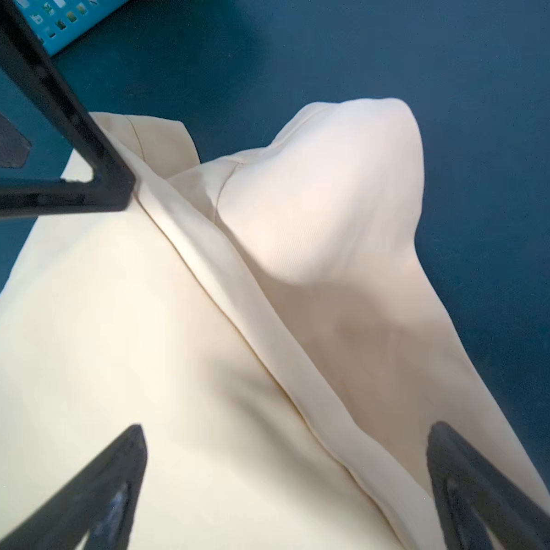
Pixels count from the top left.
To aim the arm at the teal basket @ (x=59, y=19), jog it 17.7 cm to the left and 14.2 cm up.
The camera sees the teal basket at a depth of 24.9 cm.
